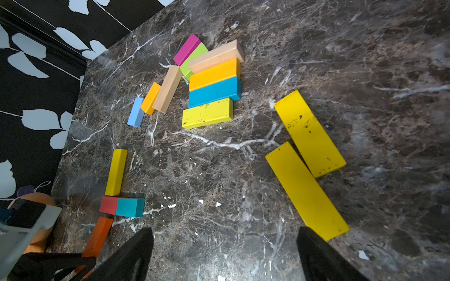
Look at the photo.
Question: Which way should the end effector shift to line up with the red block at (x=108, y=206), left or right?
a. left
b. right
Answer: a

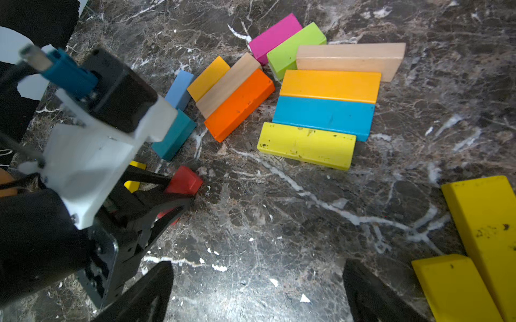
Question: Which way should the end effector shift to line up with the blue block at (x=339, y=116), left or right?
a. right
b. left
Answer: a

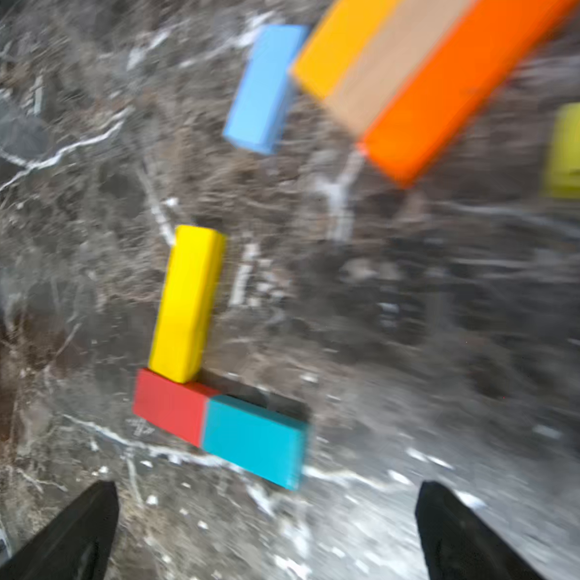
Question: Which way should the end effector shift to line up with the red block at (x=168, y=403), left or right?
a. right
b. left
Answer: b

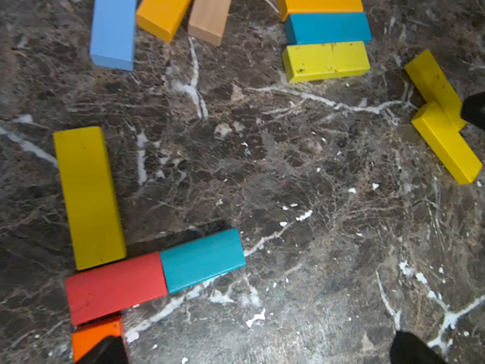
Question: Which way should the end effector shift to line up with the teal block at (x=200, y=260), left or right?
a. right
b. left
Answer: b

